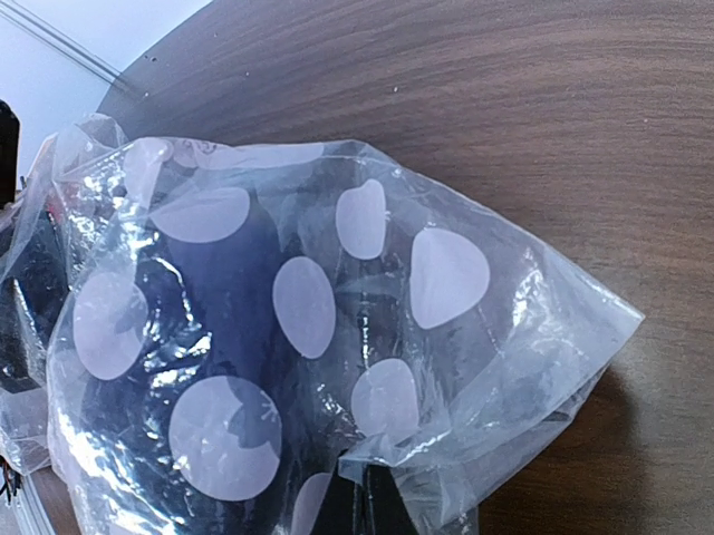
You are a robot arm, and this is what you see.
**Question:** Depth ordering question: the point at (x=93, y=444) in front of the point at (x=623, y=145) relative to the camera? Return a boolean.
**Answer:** true

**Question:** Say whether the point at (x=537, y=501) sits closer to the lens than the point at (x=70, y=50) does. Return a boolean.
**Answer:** true

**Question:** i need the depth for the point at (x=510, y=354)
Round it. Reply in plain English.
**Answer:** The camera sees the point at (x=510, y=354) at a depth of 4 inches.

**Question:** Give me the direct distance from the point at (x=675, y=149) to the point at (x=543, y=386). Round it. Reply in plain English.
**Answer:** A straight line from the point at (x=675, y=149) to the point at (x=543, y=386) would be 4 inches long.

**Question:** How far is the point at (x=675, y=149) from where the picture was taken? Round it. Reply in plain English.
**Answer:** The range from the camera to the point at (x=675, y=149) is 4 inches.

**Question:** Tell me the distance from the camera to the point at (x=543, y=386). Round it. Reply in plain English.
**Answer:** Relative to the camera, the point at (x=543, y=386) sits at a depth of 4 inches.

